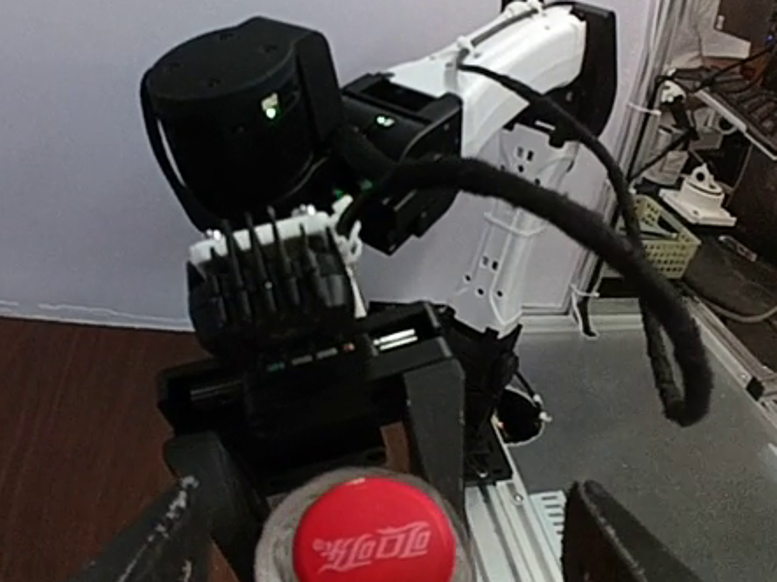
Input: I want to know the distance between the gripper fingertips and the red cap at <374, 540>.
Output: 0.2 in
